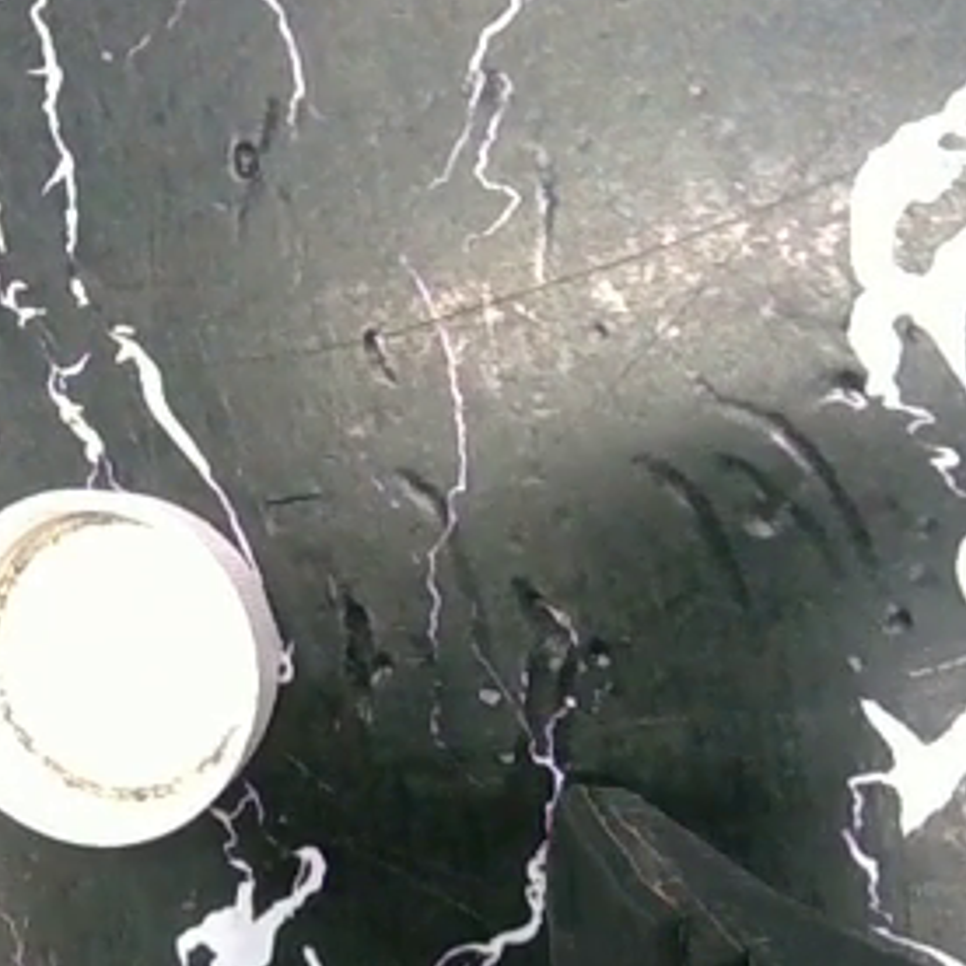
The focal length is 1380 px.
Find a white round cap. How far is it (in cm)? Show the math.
Location: (99, 635)
Edges: (103, 491), (103, 845)
Span in pixels = 845 - 491 = 354 px
Real span ≈ 4.1 cm
Depth = focal length * real span / span in pixels = 1380 * 4.1 / 354 = 16.0 cm
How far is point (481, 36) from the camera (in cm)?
14.4
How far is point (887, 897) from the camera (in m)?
0.147
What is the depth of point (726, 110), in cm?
13.9
